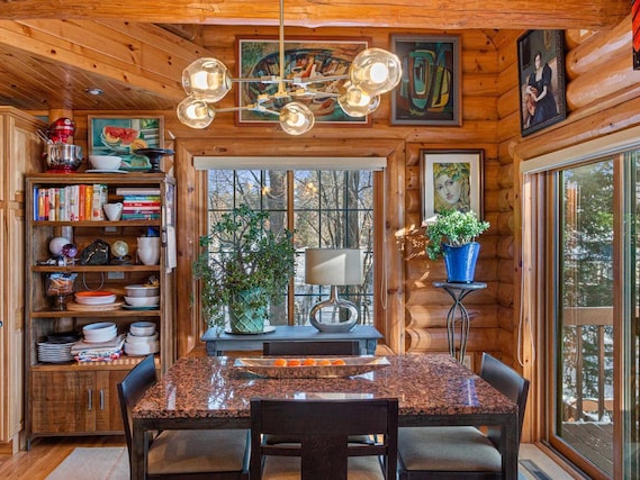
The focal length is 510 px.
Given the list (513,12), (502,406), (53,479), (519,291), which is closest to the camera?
(502,406)

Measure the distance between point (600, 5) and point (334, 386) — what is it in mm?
2104

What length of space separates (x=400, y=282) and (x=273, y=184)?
1238 millimetres

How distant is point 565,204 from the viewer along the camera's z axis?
130 inches

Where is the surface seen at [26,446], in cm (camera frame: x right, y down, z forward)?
(-197, 139, 337)

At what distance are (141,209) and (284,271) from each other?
3.54ft

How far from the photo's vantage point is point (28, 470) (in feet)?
10.1

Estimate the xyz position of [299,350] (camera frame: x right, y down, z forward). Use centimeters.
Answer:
(-11, 59, 273)

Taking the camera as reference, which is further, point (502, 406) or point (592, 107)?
point (592, 107)

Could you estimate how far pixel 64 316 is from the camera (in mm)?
3419

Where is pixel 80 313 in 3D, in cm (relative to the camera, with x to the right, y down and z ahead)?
(-163, 50, 343)

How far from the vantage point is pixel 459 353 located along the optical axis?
12.7 ft

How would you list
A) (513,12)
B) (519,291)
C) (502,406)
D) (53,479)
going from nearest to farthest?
(502,406)
(513,12)
(53,479)
(519,291)

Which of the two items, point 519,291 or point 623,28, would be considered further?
point 519,291

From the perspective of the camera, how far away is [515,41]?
3.55 metres

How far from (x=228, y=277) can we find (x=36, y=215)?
137 centimetres

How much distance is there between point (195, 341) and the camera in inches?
151

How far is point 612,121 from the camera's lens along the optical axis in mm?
2545

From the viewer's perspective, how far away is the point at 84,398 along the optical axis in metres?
3.39

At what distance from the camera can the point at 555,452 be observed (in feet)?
11.0

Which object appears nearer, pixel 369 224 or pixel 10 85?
pixel 10 85

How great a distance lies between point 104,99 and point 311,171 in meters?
1.57

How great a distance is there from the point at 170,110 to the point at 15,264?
1.50 metres
